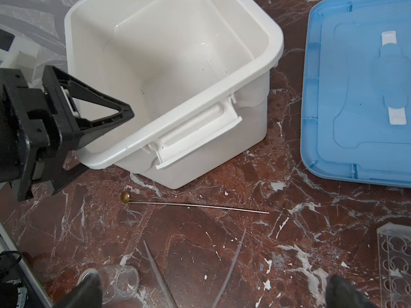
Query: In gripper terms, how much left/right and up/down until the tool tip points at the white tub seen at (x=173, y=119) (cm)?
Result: left 3 / up 2
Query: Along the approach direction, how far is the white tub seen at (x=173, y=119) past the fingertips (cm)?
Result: 14
